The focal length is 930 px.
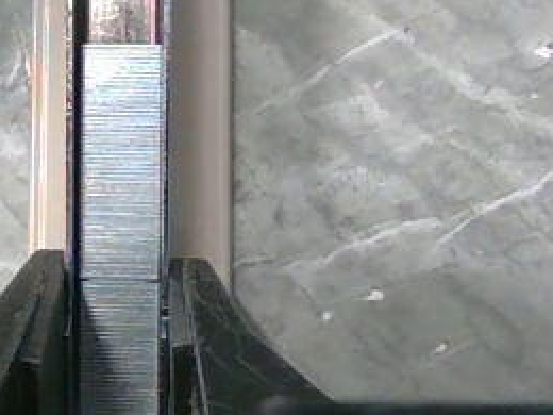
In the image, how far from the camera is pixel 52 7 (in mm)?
164

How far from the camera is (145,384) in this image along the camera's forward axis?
0.129 metres

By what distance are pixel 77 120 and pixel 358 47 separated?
0.168ft

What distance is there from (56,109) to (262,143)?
0.126 feet

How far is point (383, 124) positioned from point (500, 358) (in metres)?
0.042

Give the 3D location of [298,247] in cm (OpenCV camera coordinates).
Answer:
(0.3, 0.7, 16.2)

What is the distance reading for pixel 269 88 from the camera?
161 millimetres

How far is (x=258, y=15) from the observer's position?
0.160 metres

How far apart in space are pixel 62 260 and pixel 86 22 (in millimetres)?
36

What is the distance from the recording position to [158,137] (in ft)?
0.424

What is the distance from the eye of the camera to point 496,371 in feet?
0.507

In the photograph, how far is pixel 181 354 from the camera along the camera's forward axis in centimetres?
10.0

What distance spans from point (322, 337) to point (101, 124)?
58 mm

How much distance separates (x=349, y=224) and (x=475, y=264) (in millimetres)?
21

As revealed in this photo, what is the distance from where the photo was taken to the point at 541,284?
0.495 ft

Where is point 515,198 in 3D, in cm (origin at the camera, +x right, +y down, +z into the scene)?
(3.7, -0.2, 15.0)

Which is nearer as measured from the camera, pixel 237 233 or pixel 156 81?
pixel 156 81

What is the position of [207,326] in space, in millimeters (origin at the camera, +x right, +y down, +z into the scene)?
(-8, 14, 109)

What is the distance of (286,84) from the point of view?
160 mm
